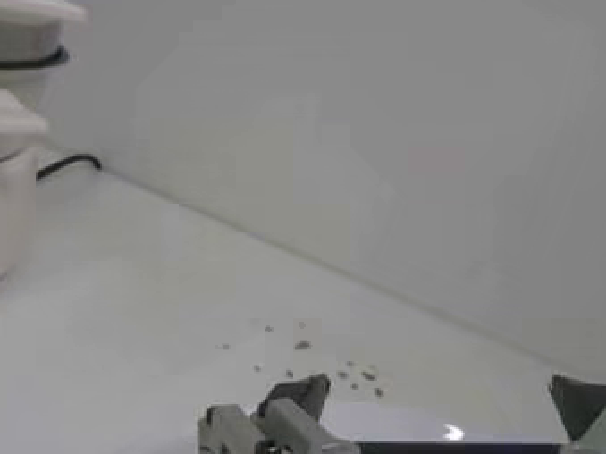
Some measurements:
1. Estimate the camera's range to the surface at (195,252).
55.6 cm.
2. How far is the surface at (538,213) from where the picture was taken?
49.8 cm from the camera.
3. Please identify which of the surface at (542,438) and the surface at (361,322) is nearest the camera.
The surface at (542,438), it seems.
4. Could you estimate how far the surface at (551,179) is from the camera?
Roughly 48.7 cm.
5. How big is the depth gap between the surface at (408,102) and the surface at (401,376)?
Close to 9.3 cm.
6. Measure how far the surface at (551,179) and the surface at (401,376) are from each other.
approx 21.8 cm
